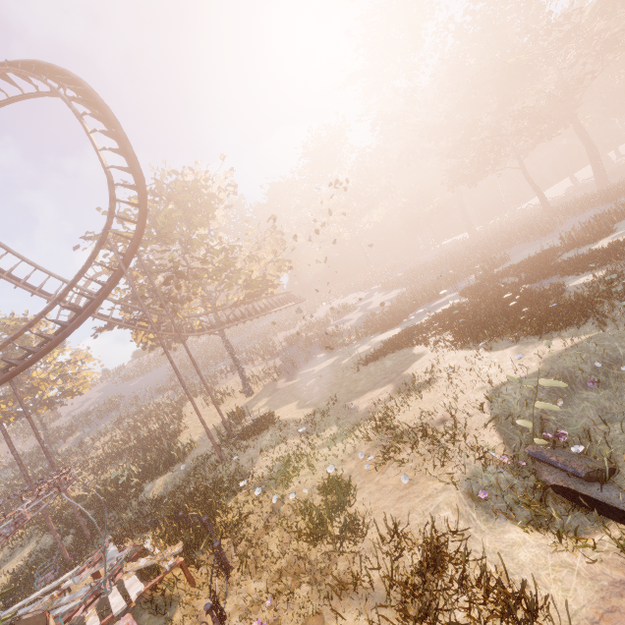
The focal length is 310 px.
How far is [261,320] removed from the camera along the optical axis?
72.2 m

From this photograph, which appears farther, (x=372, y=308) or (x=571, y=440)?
(x=372, y=308)

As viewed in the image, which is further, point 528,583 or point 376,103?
point 376,103

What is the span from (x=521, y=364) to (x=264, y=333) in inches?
1713

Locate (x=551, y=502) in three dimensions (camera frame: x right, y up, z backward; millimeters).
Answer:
(4095, -3256, -5393)

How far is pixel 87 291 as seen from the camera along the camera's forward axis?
2282 cm

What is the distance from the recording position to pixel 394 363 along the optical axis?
52.3 ft

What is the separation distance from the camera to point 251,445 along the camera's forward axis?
48.3 feet

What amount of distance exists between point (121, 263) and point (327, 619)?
15.3 metres

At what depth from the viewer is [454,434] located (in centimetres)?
749

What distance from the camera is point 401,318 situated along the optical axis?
88.2ft

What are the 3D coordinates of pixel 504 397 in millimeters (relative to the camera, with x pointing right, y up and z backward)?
(4652, -2060, -7624)

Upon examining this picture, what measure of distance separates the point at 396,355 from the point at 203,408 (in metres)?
20.9

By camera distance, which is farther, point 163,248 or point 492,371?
point 163,248

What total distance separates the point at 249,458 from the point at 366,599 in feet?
30.3

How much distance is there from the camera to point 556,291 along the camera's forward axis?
12546 mm

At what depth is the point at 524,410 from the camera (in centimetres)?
734

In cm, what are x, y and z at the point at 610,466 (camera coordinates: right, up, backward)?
(516, -266, -545)

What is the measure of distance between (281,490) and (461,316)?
38.5 ft

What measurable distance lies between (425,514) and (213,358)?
156 ft

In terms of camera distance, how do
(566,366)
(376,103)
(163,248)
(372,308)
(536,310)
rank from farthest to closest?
(163,248)
(376,103)
(372,308)
(536,310)
(566,366)

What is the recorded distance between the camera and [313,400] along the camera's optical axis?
1714 centimetres

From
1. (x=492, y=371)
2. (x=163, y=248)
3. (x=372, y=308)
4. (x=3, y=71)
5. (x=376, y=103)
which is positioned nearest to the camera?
(x=492, y=371)
